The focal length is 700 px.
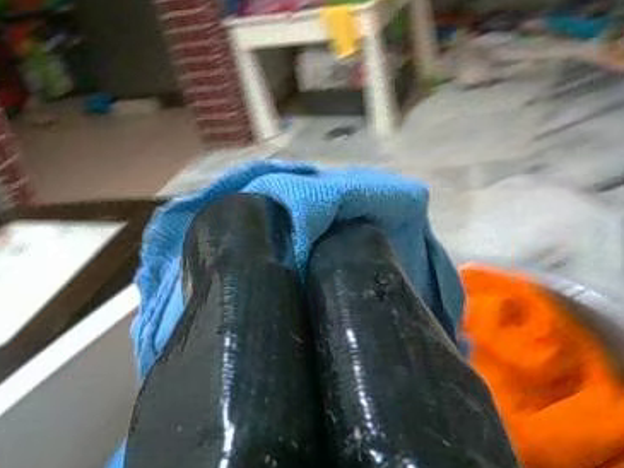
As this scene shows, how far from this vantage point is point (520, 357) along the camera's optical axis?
382 mm

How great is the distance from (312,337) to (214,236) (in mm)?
17

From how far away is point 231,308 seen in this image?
67 mm

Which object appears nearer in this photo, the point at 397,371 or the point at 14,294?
the point at 397,371

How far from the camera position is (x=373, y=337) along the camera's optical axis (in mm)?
66

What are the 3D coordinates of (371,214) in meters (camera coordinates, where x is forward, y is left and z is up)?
(0.095, -0.008, 0.003)

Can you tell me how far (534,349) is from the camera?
385 mm

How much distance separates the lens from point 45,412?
1.437 ft

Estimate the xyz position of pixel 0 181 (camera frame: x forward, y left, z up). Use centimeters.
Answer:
(124.9, 59.0, 9.8)

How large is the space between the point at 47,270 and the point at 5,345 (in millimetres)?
155

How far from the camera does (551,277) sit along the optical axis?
1.617 ft

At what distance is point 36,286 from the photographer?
91.8 cm

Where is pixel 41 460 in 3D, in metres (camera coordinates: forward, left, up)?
(0.440, 0.177, -0.148)

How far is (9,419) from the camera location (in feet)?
1.385

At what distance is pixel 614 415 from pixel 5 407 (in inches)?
13.85

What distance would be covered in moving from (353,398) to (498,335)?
1.121 feet

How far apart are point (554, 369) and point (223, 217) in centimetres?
34.2

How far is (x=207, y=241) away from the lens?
3.10 inches
